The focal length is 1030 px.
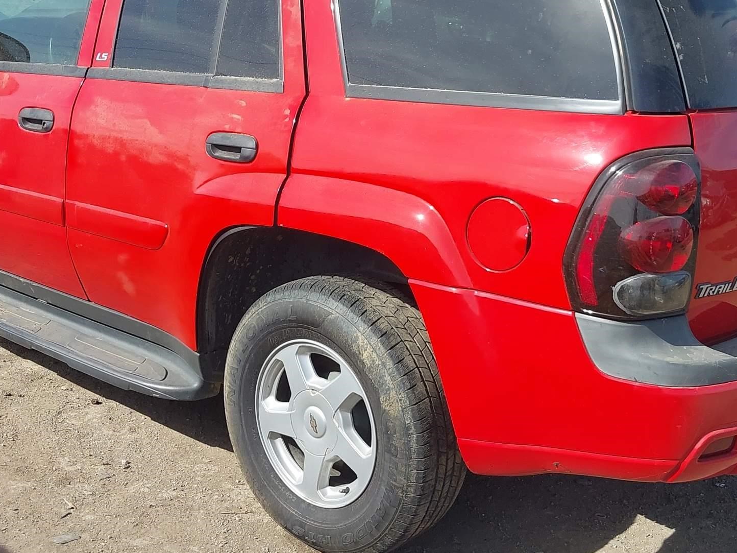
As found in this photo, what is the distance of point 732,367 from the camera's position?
8.15 feet

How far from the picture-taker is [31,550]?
123 inches

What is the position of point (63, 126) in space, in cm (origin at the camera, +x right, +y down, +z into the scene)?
(-109, -53, 365)

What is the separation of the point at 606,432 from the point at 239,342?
1.19 m

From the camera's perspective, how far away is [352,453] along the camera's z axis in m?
2.99

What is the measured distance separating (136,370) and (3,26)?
63.5 inches

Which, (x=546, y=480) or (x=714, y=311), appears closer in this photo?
(x=714, y=311)

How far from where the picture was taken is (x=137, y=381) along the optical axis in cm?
347

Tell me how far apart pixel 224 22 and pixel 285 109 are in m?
0.46

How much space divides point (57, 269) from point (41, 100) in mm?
629

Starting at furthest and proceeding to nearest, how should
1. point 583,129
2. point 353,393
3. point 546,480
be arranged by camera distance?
point 546,480
point 353,393
point 583,129

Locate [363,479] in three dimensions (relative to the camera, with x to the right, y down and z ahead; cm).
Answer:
(-1, 58, 298)

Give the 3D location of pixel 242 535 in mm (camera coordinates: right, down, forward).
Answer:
(-390, 797, 3245)

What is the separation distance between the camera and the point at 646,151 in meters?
2.41

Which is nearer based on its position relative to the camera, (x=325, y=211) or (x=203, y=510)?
(x=325, y=211)

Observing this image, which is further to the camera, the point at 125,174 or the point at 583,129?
the point at 125,174

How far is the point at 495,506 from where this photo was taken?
11.3ft

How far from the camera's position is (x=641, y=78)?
245 cm

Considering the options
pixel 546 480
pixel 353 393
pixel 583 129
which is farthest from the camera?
pixel 546 480

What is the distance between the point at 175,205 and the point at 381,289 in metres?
0.77

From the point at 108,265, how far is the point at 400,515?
1412 millimetres

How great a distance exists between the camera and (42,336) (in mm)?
3877

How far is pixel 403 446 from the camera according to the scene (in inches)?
110
